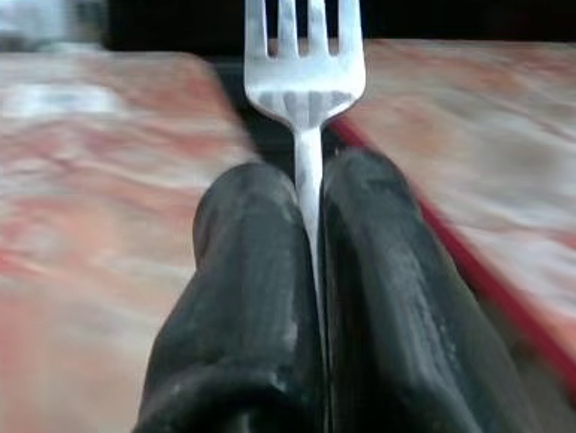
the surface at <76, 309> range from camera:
29.9 centimeters
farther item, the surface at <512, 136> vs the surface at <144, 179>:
the surface at <512, 136>
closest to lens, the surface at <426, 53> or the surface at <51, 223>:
the surface at <51, 223>
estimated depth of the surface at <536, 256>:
35.5 centimeters
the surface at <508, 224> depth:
38.9 centimeters
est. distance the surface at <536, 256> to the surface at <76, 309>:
26.4 centimeters
